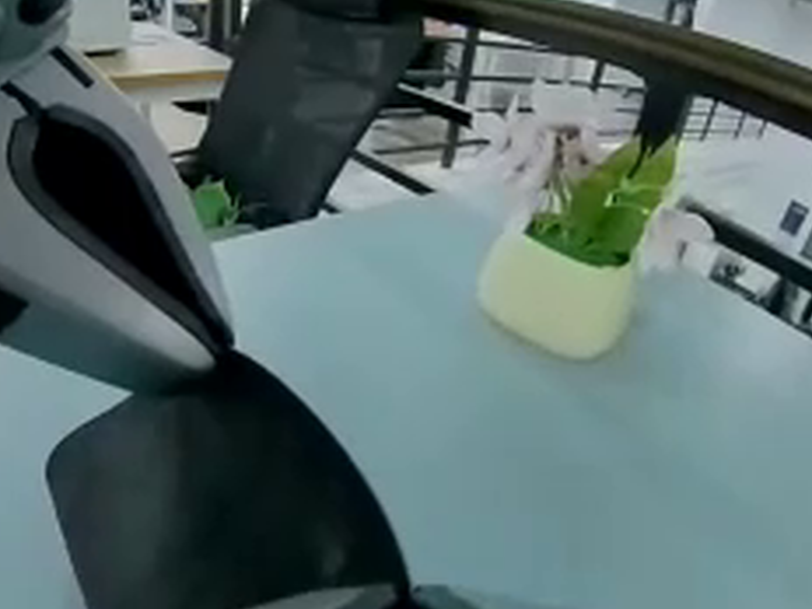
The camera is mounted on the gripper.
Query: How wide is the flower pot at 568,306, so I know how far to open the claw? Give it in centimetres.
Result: The width of the flower pot at 568,306 is 6.9 cm.
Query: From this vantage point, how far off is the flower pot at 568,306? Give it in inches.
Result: Measured from the camera, the flower pot at 568,306 is 14.8 in away.
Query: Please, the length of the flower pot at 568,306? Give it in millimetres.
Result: In real life, the flower pot at 568,306 is about 120 mm long.
